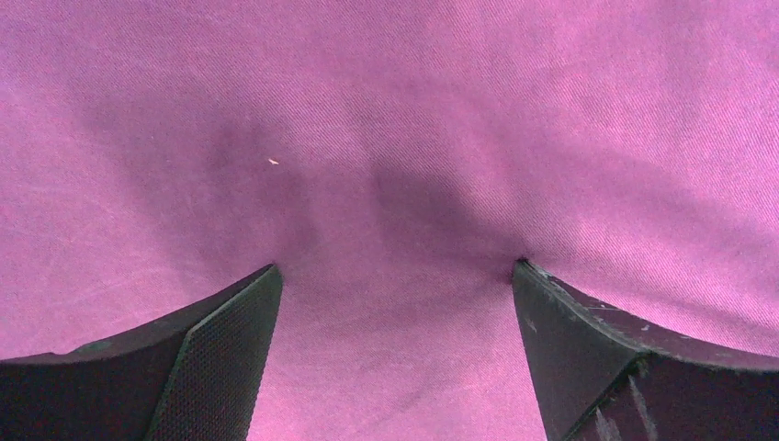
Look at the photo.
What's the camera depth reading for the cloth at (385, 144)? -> 14.0 cm.
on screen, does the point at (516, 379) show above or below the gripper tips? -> Below.
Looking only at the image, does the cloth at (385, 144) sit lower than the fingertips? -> No.
